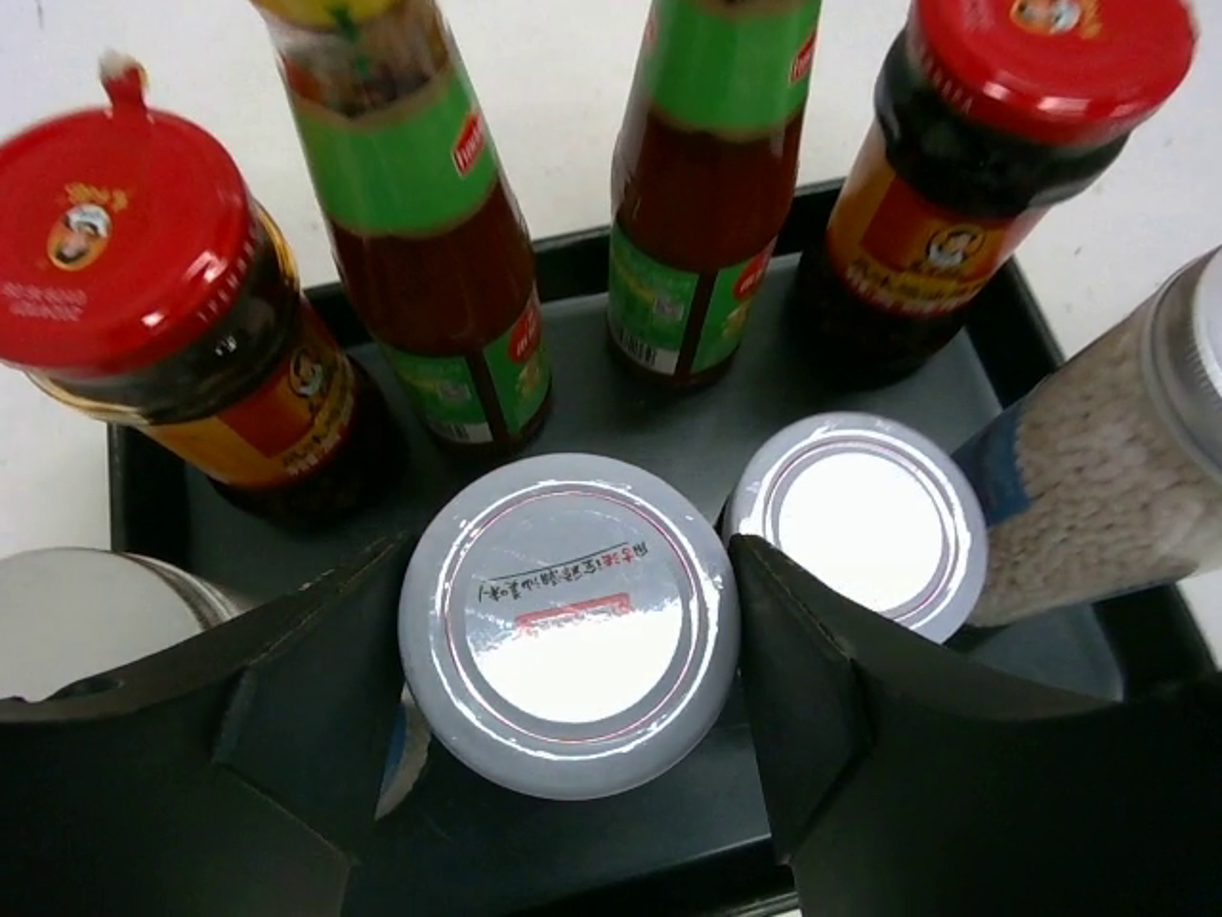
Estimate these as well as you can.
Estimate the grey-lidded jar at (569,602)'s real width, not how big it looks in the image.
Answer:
0.059 m
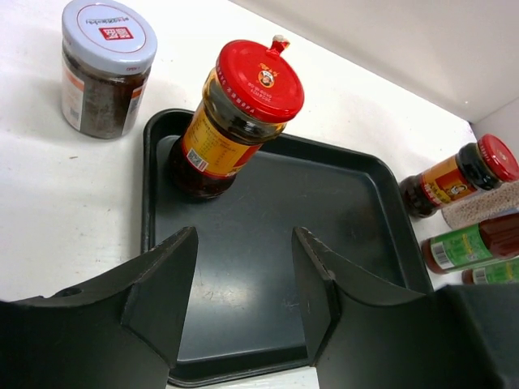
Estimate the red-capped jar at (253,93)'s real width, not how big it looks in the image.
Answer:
0.058 m
